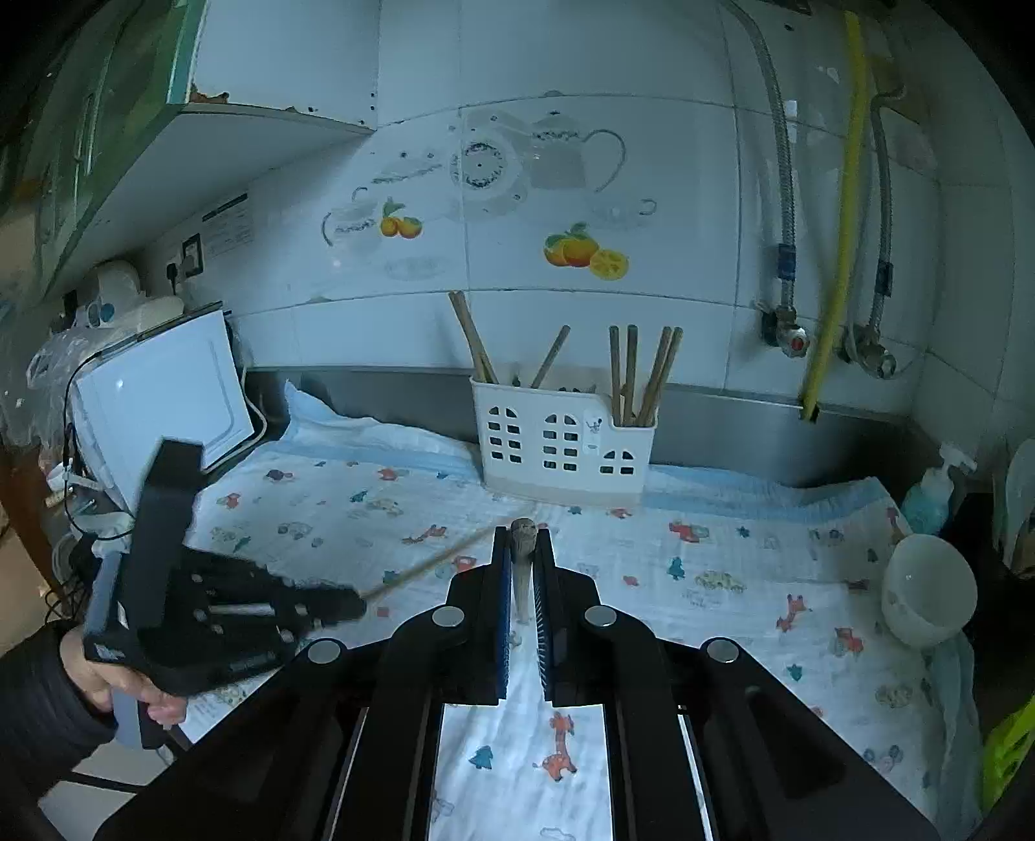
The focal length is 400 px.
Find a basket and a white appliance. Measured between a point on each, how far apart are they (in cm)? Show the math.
Basket: at (555, 447), depth ~ 41.4 cm
White appliance: at (178, 381), depth ~ 44.8 cm
Gap across the image ~ 57.5 cm
Depth gap = 44.8 - 41.4 = 3.4 cm
Straight-line distance = sqrt(gap across the image**2 + depth gap**2) = sqrt(57.5**2 + 3.4**2) = 57.6 cm
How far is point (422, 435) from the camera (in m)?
0.546
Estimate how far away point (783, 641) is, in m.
0.254
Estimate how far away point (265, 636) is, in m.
0.156
